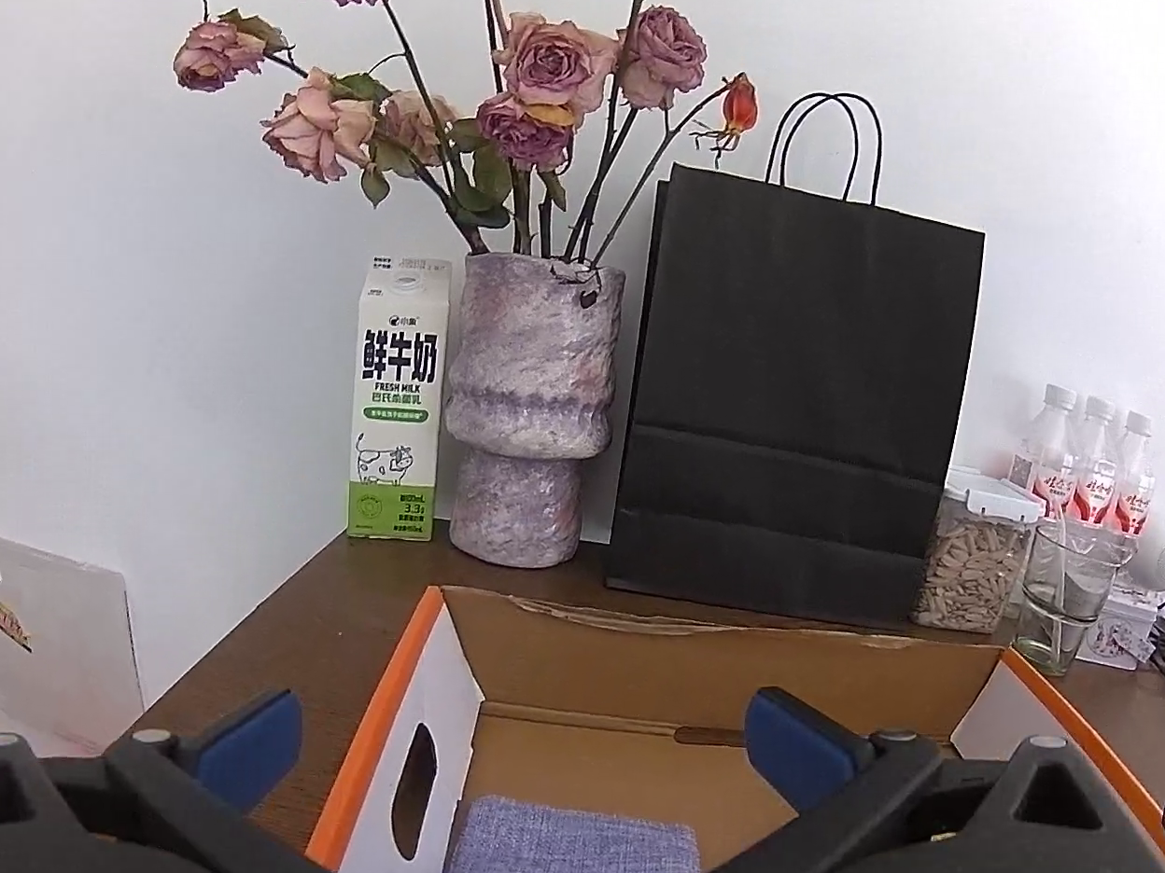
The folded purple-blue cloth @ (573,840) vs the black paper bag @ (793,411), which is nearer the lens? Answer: The folded purple-blue cloth
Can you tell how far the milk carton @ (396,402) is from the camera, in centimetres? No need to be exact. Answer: Approx. 55 cm
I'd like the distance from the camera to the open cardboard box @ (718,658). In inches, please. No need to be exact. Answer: Approx. 14 in
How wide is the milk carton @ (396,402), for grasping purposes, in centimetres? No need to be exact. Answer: Approx. 7 cm
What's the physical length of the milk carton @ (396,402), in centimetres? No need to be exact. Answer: Approx. 23 cm
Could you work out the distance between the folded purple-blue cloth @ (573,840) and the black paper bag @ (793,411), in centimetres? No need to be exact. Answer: Approx. 36 cm
